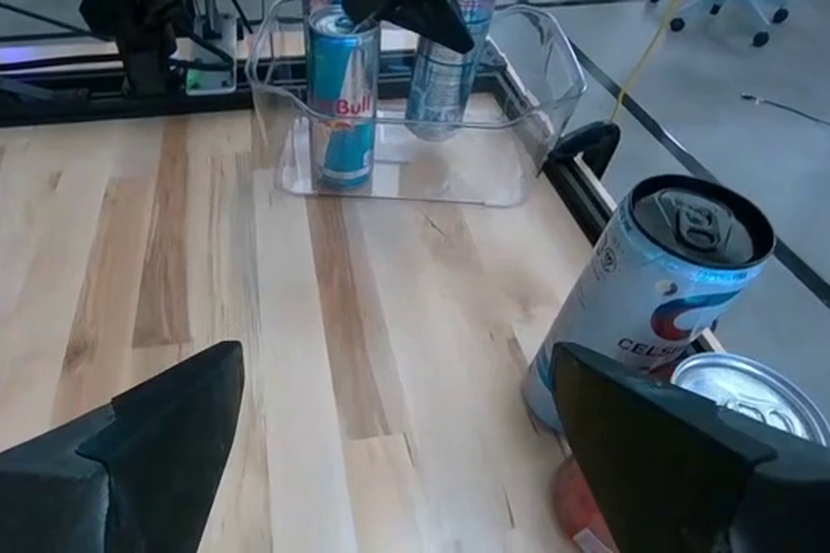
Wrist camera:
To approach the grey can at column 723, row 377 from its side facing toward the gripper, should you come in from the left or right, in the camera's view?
left
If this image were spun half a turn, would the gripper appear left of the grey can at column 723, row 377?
no
